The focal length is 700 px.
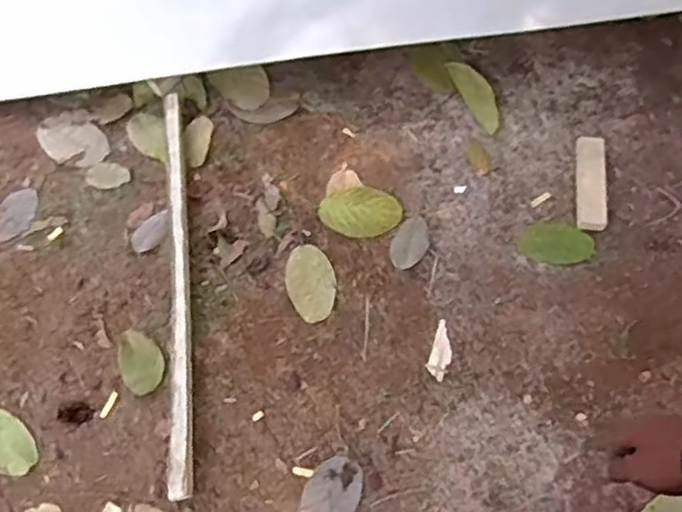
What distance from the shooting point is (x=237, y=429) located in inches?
56.09

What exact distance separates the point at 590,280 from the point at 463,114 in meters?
0.497

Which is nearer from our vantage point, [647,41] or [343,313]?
[343,313]

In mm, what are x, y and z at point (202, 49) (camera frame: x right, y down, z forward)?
(-352, -525, 1770)

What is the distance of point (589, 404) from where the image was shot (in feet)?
4.614

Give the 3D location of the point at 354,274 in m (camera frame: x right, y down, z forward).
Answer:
(0.030, 0.041, 1.549)

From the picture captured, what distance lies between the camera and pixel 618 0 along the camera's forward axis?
1.606 metres

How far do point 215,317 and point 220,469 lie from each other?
0.324m

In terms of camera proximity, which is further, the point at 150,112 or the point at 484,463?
the point at 150,112

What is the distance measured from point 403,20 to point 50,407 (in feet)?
4.044

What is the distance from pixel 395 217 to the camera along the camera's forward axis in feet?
5.216

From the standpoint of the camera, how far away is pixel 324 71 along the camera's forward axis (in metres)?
1.772

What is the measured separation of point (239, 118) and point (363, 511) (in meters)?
0.955

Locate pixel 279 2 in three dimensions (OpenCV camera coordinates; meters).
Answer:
(-0.154, -0.636, 1.746)

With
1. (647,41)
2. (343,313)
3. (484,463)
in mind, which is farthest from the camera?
(647,41)

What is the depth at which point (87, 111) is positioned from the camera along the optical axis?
5.785ft

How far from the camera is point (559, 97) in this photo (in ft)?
5.564

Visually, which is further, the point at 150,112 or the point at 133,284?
the point at 150,112

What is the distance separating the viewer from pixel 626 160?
162.9 cm

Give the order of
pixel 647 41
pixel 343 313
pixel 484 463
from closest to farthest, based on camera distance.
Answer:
pixel 484 463 < pixel 343 313 < pixel 647 41

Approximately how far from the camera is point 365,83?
1.752m

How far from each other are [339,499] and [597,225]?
80.9 centimetres

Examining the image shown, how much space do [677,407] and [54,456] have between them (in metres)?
1.273
